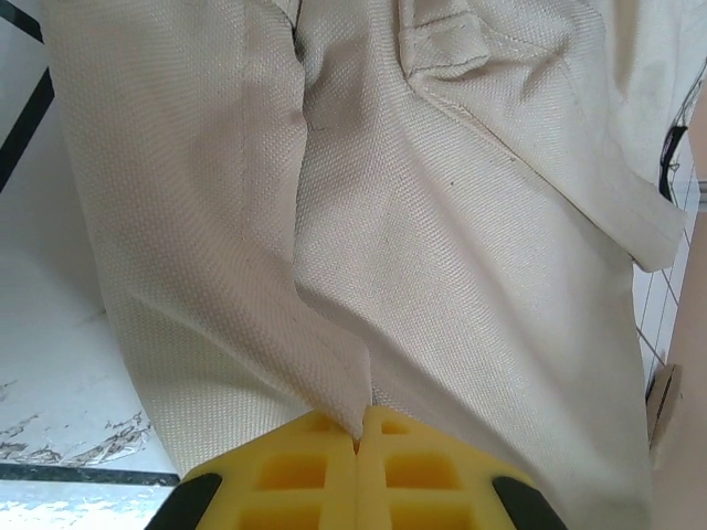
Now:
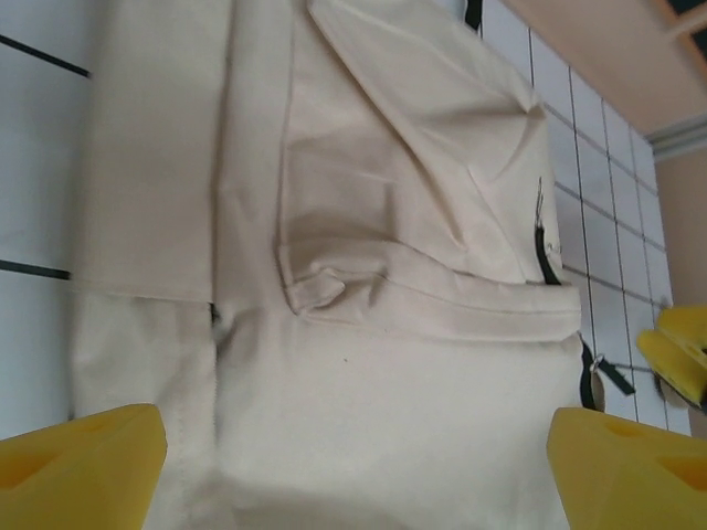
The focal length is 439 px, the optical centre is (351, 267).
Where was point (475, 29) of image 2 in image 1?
out of view
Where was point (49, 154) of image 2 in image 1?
out of view
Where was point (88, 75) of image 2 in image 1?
out of view
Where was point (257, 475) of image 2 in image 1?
hidden
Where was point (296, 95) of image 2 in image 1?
out of view
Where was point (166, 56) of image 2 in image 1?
out of view
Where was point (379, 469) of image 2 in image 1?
hidden
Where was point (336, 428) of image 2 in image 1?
hidden
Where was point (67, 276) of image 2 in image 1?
out of view
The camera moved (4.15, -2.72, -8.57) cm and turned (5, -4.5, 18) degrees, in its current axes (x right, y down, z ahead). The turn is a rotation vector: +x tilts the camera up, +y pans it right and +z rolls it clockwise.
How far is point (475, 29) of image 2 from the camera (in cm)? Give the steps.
In image 1: out of view, so can't triangulate
Depth ≈ 44.9 cm
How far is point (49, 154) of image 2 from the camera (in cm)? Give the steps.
In image 1: out of view, so can't triangulate
Depth ≈ 19.6 cm
